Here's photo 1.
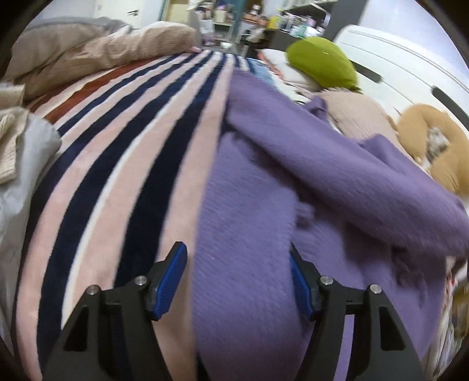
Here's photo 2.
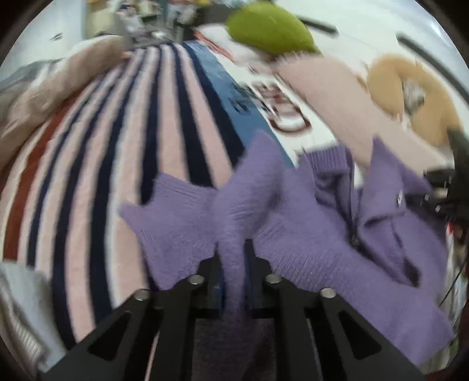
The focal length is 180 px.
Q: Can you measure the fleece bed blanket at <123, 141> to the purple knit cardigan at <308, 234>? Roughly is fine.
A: 30 centimetres
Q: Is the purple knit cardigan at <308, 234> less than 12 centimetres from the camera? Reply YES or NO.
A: NO
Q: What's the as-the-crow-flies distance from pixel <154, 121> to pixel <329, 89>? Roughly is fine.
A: 42 centimetres
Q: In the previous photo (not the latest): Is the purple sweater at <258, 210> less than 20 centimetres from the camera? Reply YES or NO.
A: YES
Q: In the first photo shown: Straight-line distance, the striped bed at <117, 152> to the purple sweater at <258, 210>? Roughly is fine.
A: 17 centimetres
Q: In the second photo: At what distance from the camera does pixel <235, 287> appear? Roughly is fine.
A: 10 centimetres
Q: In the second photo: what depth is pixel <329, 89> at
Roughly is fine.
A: 35 centimetres
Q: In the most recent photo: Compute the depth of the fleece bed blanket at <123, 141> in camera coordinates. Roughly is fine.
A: 24 centimetres
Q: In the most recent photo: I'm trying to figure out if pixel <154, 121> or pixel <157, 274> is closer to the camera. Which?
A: Pixel <157, 274>
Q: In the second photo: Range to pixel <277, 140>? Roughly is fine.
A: 30 centimetres
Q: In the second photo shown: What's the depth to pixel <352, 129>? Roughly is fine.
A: 30 centimetres
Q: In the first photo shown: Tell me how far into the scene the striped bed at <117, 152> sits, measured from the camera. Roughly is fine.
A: 17 centimetres
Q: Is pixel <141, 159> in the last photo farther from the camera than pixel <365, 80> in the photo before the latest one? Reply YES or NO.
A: NO
